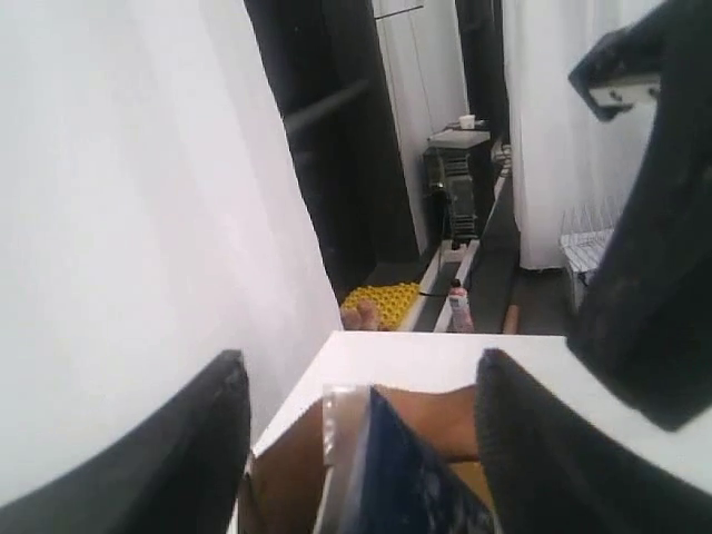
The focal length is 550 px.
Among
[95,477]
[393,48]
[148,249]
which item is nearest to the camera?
[95,477]

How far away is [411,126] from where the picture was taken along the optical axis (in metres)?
2.130

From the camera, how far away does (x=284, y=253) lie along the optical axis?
812 millimetres

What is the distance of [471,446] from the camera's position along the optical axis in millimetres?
232

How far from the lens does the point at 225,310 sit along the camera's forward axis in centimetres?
68.0

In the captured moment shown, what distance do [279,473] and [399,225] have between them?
2002 mm

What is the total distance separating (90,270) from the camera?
51.6 cm

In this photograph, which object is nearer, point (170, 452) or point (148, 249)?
point (170, 452)

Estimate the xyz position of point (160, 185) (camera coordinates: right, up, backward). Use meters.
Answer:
(-0.213, 0.063, -0.604)

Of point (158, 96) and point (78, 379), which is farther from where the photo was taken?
point (158, 96)

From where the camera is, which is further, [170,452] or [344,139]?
[344,139]

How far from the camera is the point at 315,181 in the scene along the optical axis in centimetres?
195.5

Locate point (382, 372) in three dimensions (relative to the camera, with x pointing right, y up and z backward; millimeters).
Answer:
(33, -156, -656)

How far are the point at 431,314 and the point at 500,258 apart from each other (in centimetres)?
47.4

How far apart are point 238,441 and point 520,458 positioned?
2.02 inches

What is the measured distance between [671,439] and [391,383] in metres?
0.279

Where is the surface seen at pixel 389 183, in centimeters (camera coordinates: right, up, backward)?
(13.8, 23.1, -213.0)

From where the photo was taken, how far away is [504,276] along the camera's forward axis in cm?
195.3

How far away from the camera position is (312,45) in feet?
6.228

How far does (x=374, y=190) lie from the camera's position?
2.168 m

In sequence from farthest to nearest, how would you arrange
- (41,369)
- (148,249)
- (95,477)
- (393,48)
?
(393,48) > (148,249) > (41,369) > (95,477)

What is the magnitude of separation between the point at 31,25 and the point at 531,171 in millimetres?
1671

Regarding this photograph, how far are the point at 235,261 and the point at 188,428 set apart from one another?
2.087 ft
